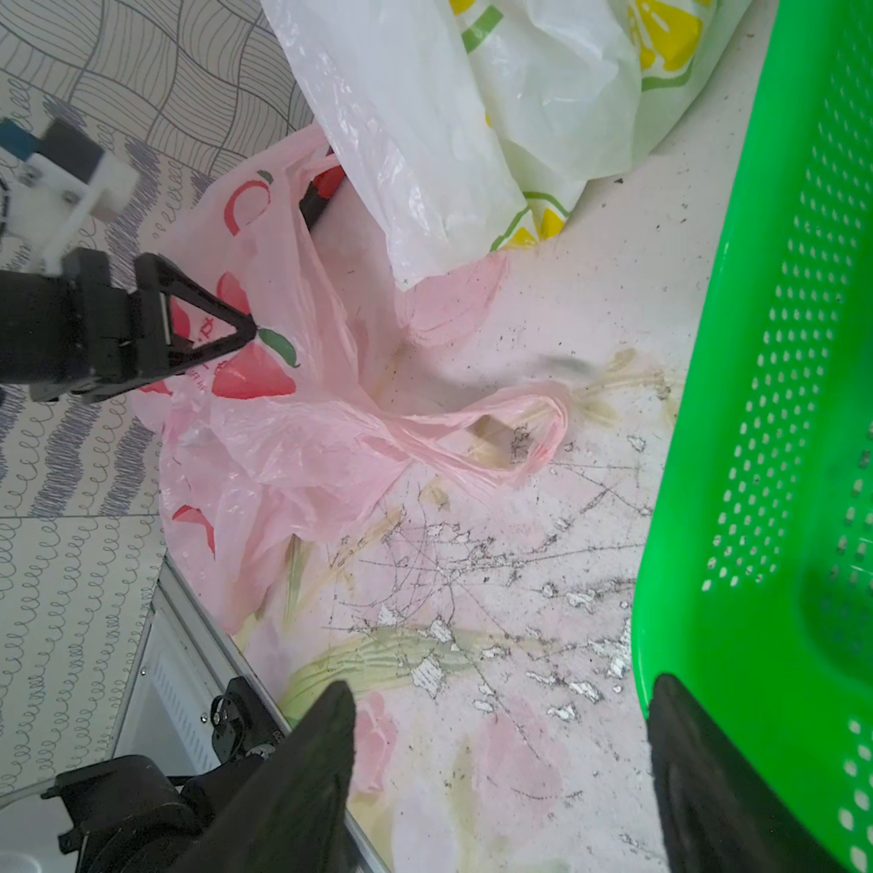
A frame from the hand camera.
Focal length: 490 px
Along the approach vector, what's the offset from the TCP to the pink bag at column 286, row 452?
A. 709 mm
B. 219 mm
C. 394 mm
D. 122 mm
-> B. 219 mm
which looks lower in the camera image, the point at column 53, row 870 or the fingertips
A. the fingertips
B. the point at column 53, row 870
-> B. the point at column 53, row 870
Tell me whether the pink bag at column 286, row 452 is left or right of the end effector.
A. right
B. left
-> B. left
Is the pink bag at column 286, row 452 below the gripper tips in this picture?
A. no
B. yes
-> A. no
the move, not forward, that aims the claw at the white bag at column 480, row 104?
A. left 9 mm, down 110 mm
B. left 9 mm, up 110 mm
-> B. left 9 mm, up 110 mm
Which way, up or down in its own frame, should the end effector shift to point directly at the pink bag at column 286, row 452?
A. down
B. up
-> A. down
